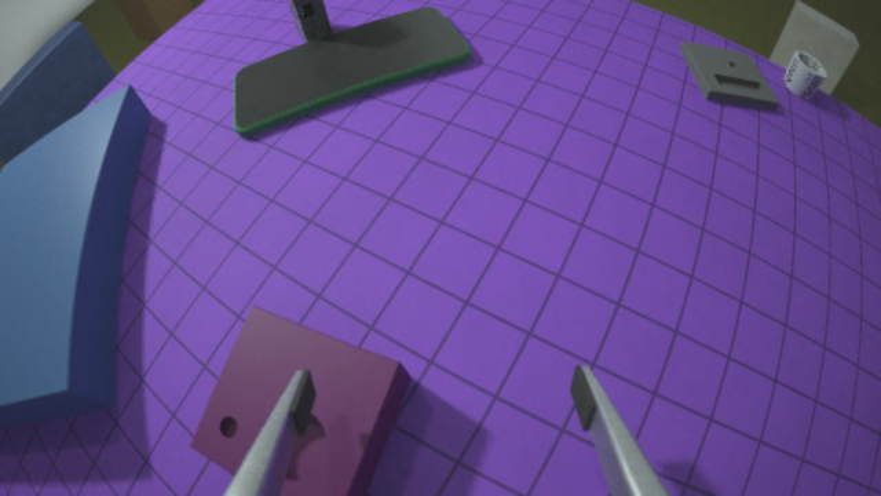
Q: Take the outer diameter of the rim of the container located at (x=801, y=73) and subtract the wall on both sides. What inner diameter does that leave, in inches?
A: 0.9 inches.
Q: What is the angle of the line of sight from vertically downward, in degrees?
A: 29 degrees.
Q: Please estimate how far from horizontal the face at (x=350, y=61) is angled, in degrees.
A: 0 degrees.
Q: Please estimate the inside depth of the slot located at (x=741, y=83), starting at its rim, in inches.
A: 0.2 inches.
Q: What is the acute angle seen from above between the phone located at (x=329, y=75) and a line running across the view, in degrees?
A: 20 degrees.
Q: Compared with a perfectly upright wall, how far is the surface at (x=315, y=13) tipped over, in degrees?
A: 0 degrees.
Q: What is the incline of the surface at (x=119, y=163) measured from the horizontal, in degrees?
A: 90 degrees.
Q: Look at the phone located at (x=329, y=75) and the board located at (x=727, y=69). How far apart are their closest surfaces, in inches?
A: 6.1 inches.
